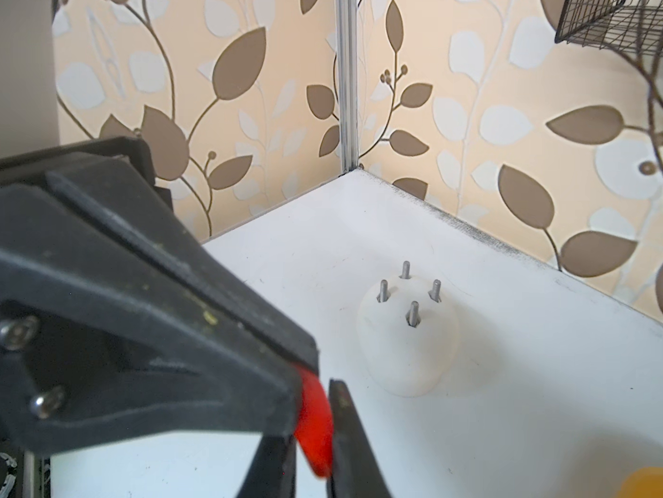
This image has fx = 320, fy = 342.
1. How does the arm need to move the fingertips, in the gripper frame, to reach the yellow tray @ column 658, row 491? Round it.
The fingertips need to go 30 cm to the right, 23 cm down and 9 cm forward.
